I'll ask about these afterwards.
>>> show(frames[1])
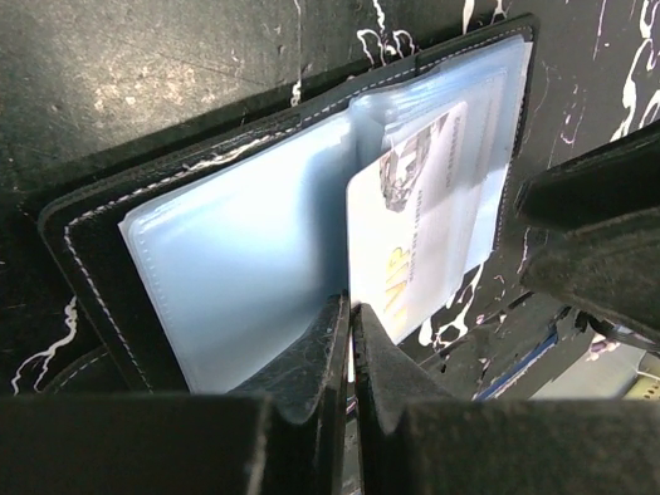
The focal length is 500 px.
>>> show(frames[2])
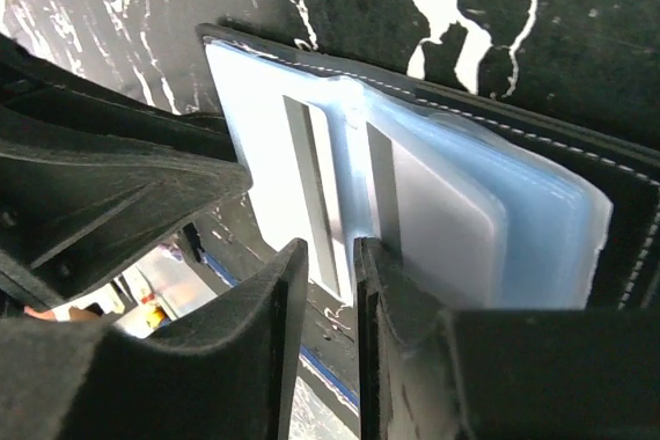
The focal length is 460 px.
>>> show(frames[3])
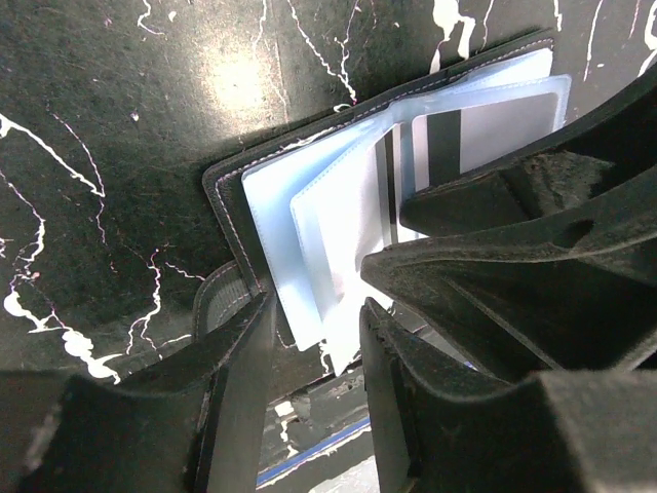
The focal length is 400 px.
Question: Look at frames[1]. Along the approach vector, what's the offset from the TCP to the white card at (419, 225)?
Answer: 2.4 centimeters

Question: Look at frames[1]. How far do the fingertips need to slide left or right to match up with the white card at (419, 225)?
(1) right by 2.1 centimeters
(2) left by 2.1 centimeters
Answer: (1) right by 2.1 centimeters

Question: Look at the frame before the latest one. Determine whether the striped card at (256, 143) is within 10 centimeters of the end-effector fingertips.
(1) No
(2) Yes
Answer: (2) Yes

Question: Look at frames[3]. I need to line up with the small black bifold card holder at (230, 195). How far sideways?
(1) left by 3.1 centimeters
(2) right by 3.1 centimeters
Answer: (1) left by 3.1 centimeters

